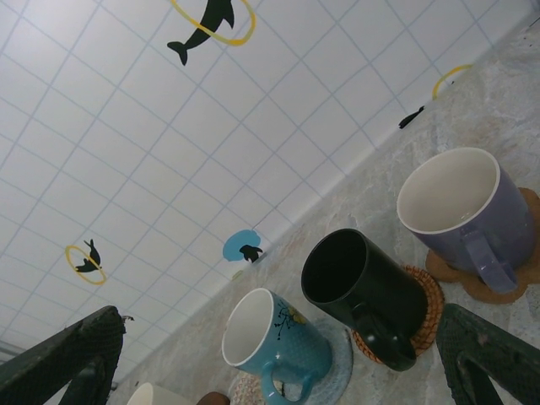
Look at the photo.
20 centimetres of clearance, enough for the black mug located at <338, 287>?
yes
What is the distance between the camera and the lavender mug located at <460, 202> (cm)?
I'd estimate 32.0 centimetres.
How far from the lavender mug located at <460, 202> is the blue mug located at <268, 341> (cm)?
Somewhere around 22.7 centimetres.
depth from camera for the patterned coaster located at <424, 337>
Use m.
It's about 0.302 metres away.
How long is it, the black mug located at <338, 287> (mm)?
122 millimetres, roughly.
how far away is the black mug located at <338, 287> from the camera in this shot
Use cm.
I'd say 34.9 centimetres.
